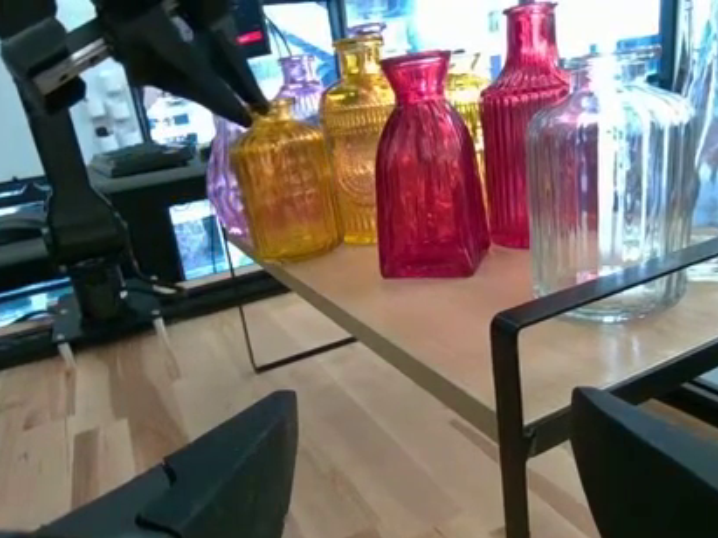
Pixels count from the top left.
Is it accurate to tell a viewer of this photo that the yellow vase @ (280, 165) sits on the right side of the red vase @ (432, 227)?

no

If a tool sweeps the red vase @ (432, 227) leftward in the camera image, does the red vase @ (432, 227) get closer to the yellow vase @ (280, 165)?

yes

